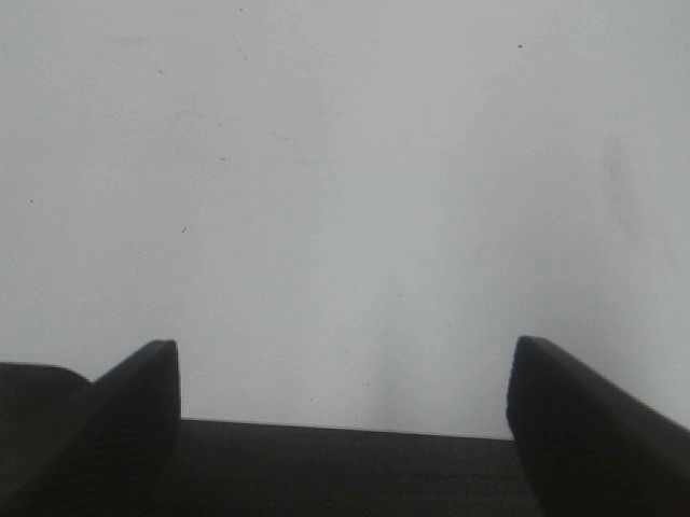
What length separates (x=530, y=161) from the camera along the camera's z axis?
1.210ft

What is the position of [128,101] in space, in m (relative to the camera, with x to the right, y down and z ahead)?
(-0.149, -0.094, 0.375)

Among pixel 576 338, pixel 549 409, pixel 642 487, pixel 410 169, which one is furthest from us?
pixel 410 169

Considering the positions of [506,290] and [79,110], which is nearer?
[506,290]

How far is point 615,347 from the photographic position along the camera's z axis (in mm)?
329

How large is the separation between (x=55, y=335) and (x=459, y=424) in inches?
9.60

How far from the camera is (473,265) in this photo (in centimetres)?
34.3

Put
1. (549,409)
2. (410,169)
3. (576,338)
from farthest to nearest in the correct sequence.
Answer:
(410,169), (576,338), (549,409)

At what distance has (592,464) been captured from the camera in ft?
0.287

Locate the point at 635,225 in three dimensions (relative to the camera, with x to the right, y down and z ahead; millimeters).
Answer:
(190, -8, 356)

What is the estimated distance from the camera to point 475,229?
1.152 ft

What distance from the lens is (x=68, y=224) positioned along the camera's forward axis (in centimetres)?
34.6

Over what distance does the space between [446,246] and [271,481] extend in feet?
0.570

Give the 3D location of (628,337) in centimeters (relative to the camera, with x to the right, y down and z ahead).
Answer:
(17.3, 6.1, 33.1)

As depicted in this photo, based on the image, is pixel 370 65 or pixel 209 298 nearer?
pixel 209 298

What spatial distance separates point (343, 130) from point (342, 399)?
178 millimetres

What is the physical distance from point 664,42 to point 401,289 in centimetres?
27.9

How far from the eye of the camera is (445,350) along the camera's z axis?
325 millimetres

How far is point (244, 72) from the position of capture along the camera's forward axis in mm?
385

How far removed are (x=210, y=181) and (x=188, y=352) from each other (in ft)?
0.368

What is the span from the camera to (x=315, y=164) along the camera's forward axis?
0.364 meters

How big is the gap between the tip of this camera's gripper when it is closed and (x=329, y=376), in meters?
0.205

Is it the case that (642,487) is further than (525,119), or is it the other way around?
(525,119)

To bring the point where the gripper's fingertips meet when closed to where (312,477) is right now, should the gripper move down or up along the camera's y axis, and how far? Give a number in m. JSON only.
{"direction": "down", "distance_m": 0.100}

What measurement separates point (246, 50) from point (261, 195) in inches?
4.52

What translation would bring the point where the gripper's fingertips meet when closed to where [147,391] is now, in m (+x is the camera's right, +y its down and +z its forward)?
(-0.036, -0.003, -0.022)

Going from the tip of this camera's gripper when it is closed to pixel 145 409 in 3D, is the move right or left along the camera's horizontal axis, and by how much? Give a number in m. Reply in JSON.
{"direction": "left", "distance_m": 0.036}
